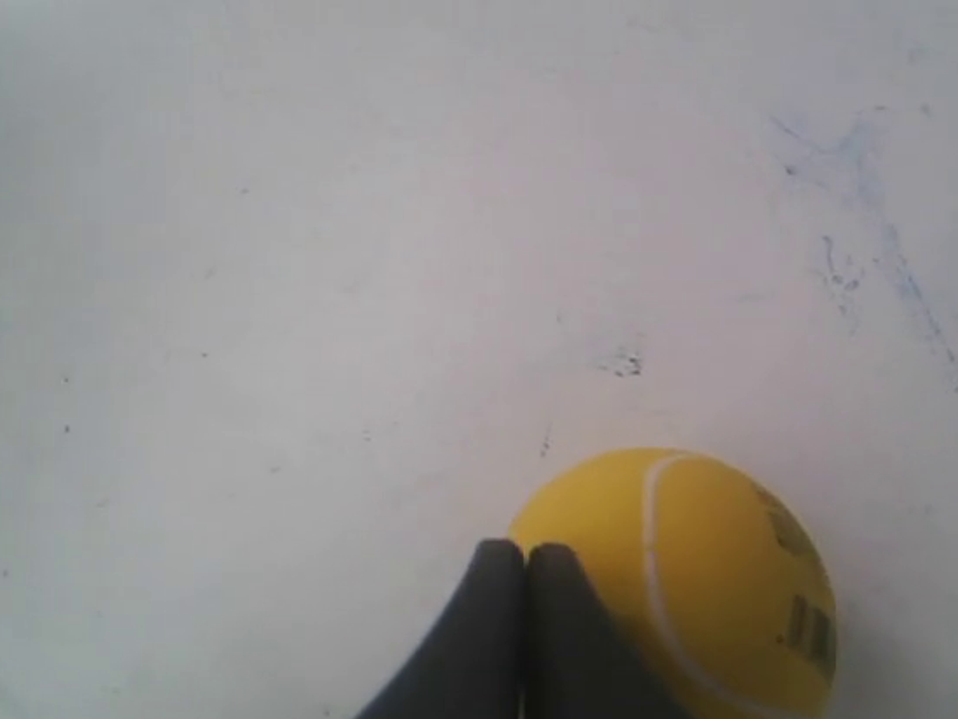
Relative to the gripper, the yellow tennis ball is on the right.
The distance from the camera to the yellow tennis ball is 5in.
